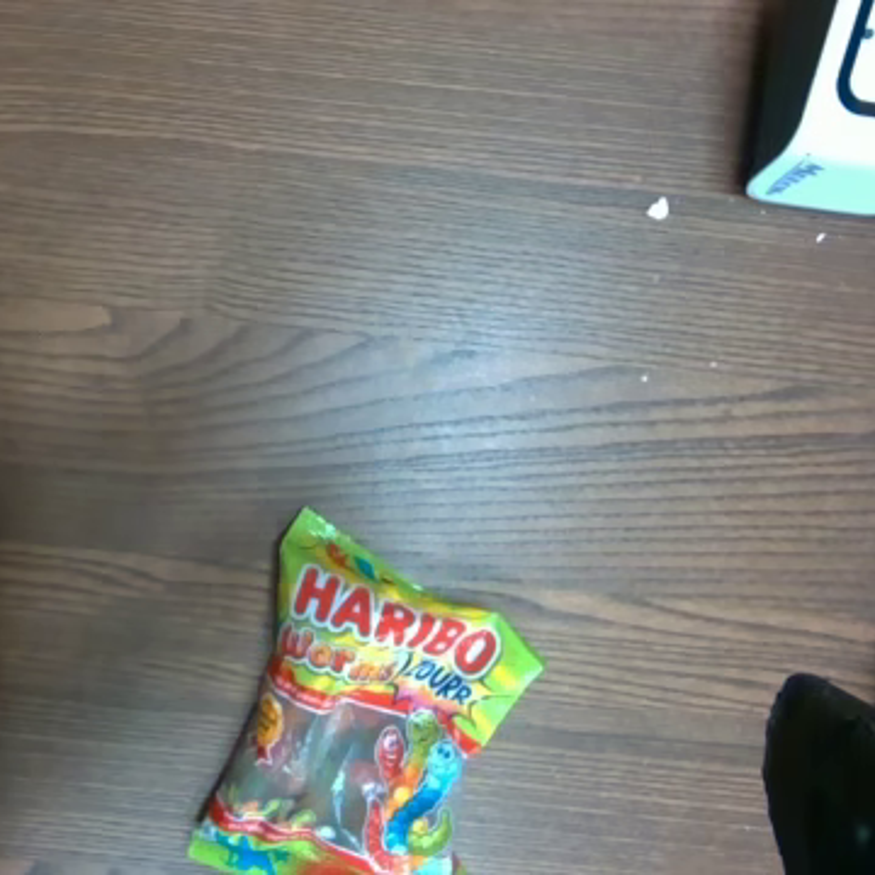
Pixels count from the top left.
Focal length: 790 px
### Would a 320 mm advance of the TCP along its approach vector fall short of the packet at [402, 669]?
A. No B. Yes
A

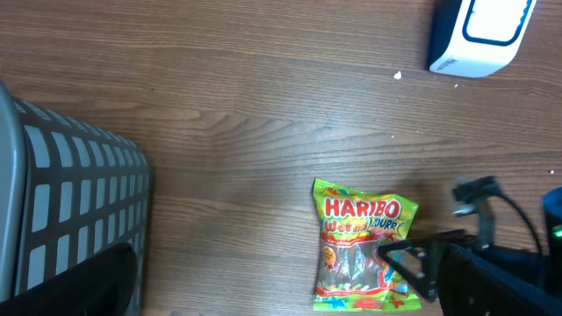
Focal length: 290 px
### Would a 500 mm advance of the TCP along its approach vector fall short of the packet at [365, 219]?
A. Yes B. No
B

